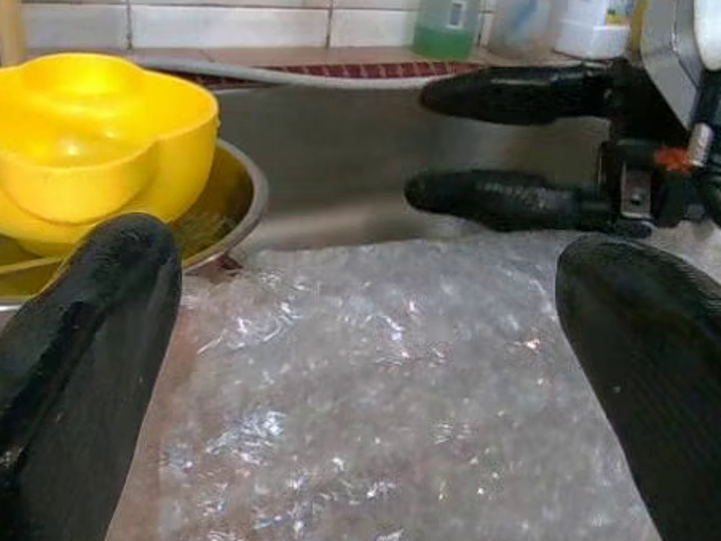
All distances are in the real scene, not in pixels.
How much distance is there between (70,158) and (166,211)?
8.3 centimetres

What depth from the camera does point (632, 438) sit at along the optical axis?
8.6cm

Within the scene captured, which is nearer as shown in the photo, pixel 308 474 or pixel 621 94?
pixel 308 474

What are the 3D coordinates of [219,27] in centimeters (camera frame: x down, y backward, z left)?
(-22.0, -56.3, 12.9)

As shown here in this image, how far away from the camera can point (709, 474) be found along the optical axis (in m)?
0.072

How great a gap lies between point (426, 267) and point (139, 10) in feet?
1.444

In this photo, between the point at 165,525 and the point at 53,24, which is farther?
the point at 53,24

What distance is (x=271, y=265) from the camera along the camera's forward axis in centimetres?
18.3

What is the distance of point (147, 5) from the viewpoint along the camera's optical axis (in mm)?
522

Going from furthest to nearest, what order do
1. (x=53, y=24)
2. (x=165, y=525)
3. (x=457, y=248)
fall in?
1. (x=53, y=24)
2. (x=457, y=248)
3. (x=165, y=525)

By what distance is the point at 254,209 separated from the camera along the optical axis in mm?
246

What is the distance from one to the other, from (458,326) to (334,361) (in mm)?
40

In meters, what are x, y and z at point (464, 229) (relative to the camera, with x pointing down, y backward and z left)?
(-0.017, -0.260, -0.042)

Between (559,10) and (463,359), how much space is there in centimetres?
58.7

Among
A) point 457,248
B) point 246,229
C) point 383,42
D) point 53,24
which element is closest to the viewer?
point 457,248

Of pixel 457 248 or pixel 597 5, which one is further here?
pixel 597 5

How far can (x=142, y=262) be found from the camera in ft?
0.284

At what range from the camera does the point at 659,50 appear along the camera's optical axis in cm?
17.5

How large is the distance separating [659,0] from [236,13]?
0.461 meters

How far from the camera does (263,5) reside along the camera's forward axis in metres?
0.577

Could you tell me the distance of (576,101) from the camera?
0.271 meters

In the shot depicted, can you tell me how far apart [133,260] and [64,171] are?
0.122 meters

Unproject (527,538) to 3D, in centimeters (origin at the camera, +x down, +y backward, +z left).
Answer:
(5.9, -14.6, -3.7)
